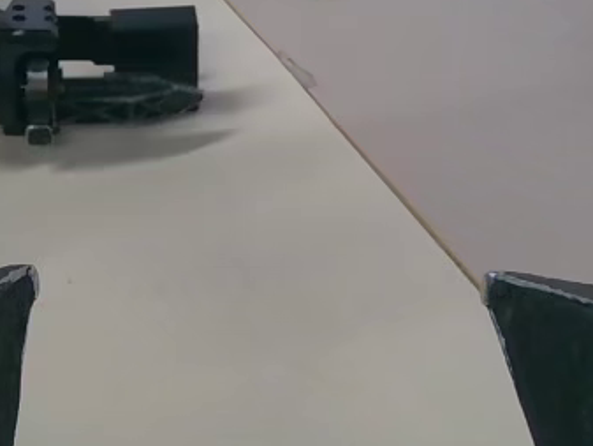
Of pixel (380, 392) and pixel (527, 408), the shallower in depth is pixel (527, 408).
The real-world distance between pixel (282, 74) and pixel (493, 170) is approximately 13.0 cm.
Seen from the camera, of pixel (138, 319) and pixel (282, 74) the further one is pixel (282, 74).
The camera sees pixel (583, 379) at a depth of 8.3 cm.
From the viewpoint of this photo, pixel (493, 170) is 37.2 cm away.
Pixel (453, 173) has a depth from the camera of 36.6 cm.
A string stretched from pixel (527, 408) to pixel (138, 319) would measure 20.6 cm.
